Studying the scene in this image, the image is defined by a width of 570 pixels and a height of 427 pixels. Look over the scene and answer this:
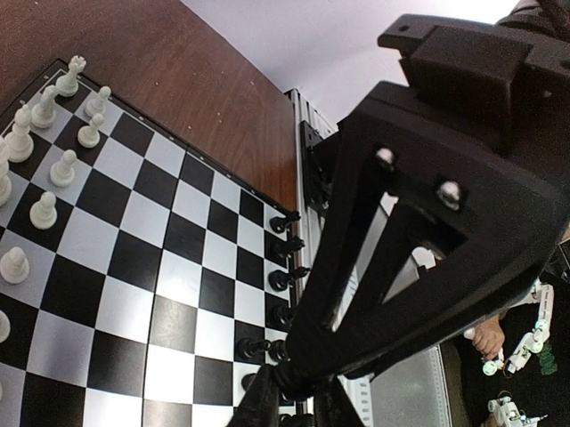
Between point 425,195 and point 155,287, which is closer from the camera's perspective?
point 425,195

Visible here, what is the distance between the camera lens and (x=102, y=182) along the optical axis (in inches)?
6.42

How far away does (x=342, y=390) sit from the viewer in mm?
74

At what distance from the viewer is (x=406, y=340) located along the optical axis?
0.218 feet

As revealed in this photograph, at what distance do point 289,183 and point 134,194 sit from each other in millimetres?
242

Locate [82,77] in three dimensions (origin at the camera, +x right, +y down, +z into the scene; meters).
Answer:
(-0.161, -0.110, 0.172)

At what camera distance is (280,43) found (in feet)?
1.593

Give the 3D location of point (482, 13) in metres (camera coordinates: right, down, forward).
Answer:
(0.388, -0.429, 0.431)

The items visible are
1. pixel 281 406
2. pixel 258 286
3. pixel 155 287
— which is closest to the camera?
pixel 155 287

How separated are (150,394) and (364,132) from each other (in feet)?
0.534

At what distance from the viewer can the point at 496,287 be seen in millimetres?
58

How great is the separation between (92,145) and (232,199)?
130 mm

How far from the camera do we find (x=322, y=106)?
2.104ft

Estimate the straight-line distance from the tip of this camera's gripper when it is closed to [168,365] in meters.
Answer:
0.098

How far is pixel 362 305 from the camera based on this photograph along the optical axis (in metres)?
0.111

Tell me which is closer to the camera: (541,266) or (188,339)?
(541,266)

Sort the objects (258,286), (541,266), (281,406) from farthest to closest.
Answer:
(258,286), (281,406), (541,266)

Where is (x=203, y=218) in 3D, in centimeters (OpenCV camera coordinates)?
(-6.9, -0.3, 22.4)

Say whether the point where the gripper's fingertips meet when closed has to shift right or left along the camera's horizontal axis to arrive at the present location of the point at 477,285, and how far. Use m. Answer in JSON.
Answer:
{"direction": "right", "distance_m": 0.037}

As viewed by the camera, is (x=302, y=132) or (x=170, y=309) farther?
(x=302, y=132)

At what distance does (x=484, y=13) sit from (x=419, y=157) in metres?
0.662

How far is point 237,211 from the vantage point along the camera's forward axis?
26.0cm

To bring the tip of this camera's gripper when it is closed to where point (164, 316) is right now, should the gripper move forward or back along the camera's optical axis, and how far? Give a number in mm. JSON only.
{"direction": "forward", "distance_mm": 70}

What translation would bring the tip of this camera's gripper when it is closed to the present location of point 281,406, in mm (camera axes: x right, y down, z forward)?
(-10, 88, 107)

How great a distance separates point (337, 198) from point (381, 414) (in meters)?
0.368

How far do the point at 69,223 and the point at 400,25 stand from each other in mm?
178

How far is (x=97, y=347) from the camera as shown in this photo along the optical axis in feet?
0.401
